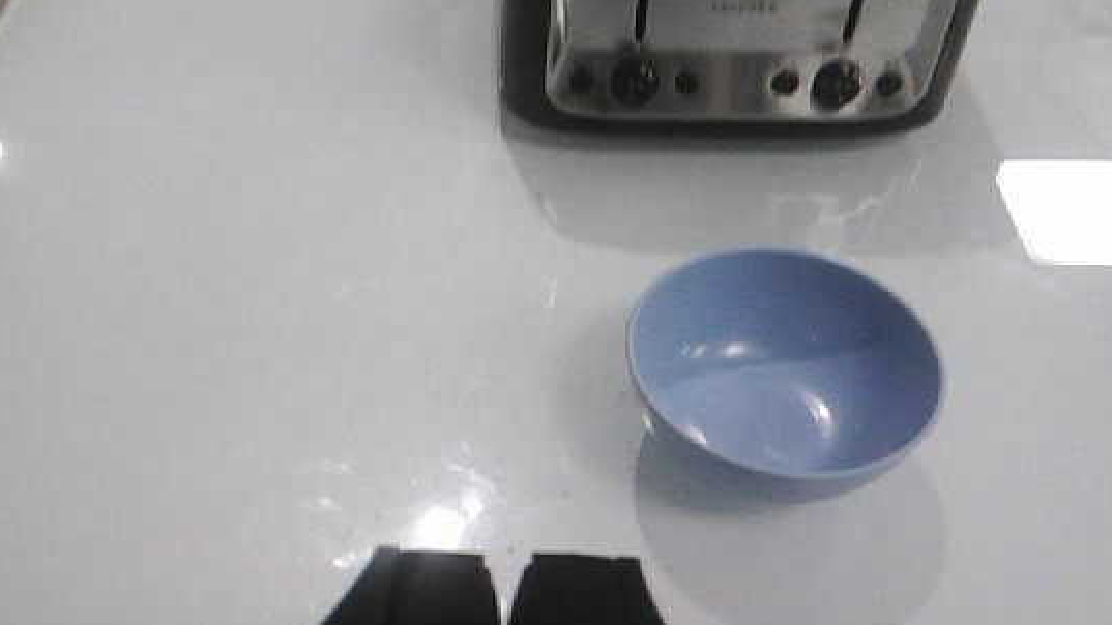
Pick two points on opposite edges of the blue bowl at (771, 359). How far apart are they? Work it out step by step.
Real size: about 13.2 cm
Edge pixels: (632, 315), (934, 415)
Size in pixels = sqrt((934 - 632)^2 + (415 - 315)^2) = 318 px
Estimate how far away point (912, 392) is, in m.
0.44
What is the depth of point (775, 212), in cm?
57.5
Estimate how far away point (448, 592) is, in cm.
10.6
